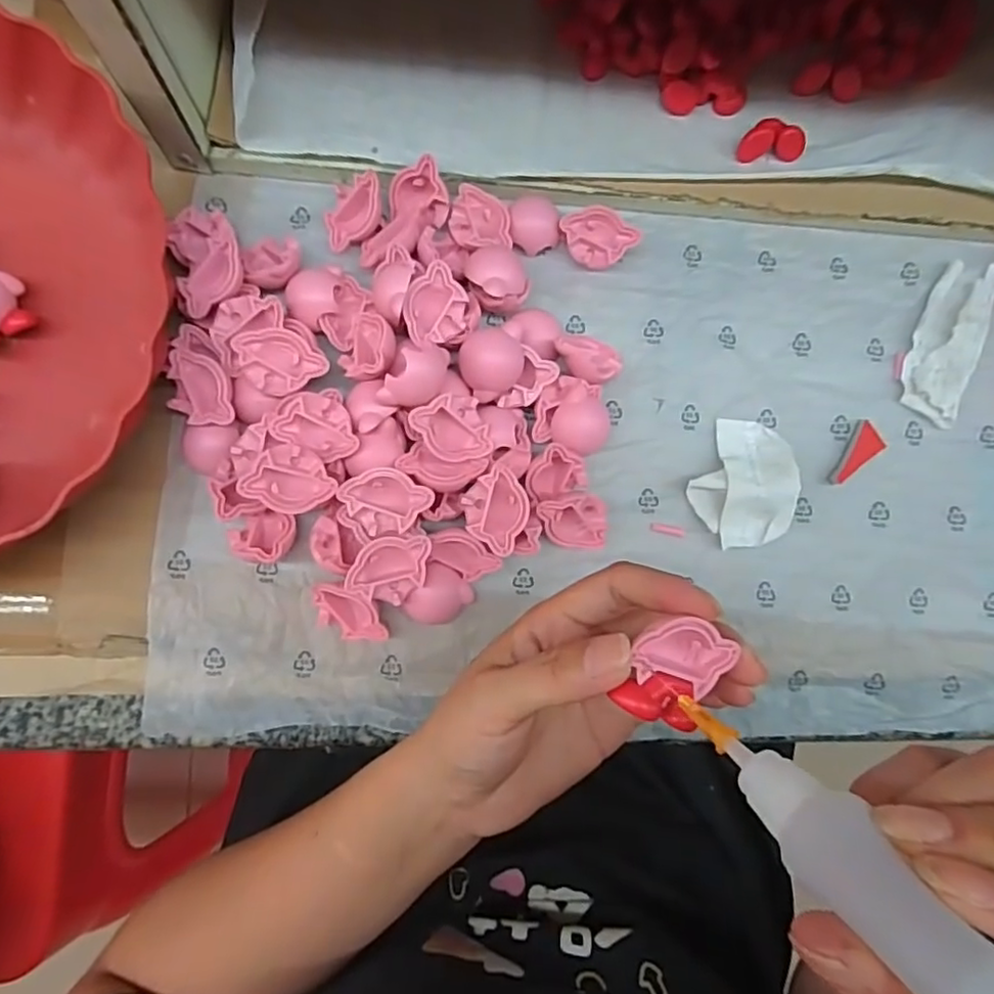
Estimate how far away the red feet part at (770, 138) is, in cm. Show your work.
Edge pixels: (736, 147), (806, 145)
Real size ≈ 3.3 cm
Size in the image = √((806 - 736)² + (147 - 145)²) = 70 px
Focal length ≈ 650 px
Depth = focal length × real size / size in the image = 650 × 3.3 / 70 = 30.6 cm
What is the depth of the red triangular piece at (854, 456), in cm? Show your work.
Edge pixels: (829, 479), (881, 437)
Real size ≈ 3.3 cm
Size in the image = √((881 - 829)² + (479 - 437)²) = 67 px
Depth = focal length × real size / size in the image = 650 × 3.3 / 67 = 32.0 cm
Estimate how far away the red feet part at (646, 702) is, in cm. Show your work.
Edge pixels: (607, 696), (689, 718)
Real size ≈ 2.5 cm
Size in the image = √((689 - 607)² + (718 - 696)²) = 85 px
Depth = focal length × real size / size in the image = 650 × 2.5 / 85 = 19.1 cm
